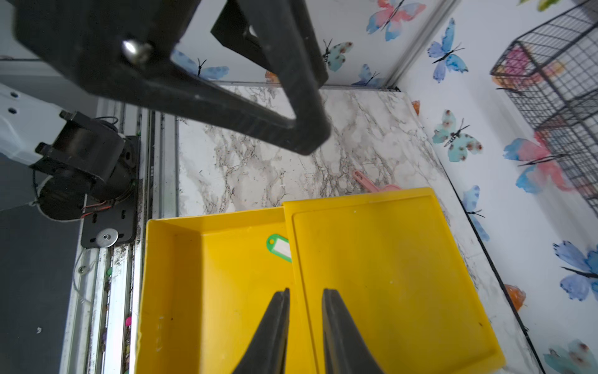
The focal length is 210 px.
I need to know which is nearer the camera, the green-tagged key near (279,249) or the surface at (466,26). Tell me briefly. It's the green-tagged key near (279,249).
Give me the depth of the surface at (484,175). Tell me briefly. Around 0.539 metres.
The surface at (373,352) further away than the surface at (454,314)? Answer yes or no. no
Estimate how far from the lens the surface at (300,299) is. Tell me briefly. I'd estimate 0.186 metres.
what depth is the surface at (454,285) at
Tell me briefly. 0.229 metres.
